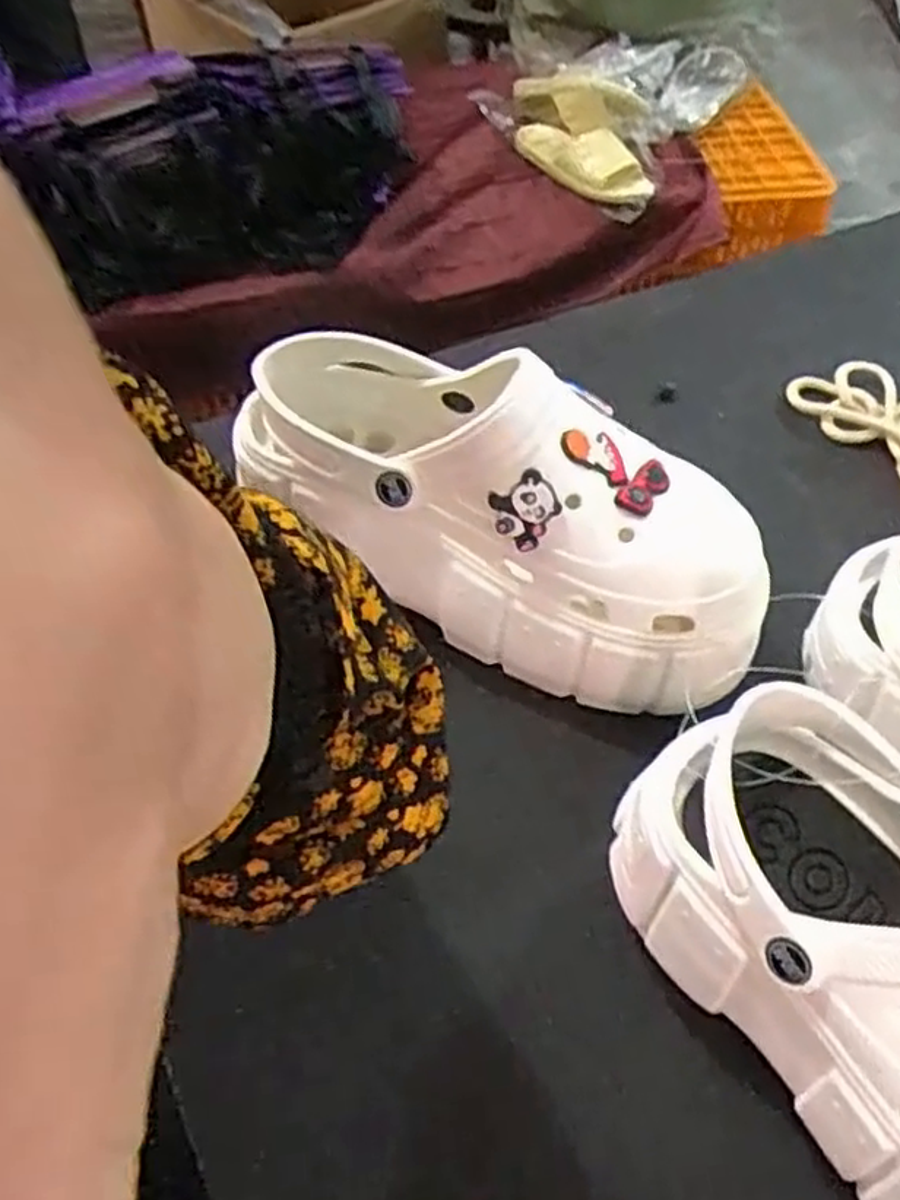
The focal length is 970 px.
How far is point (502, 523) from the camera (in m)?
0.386
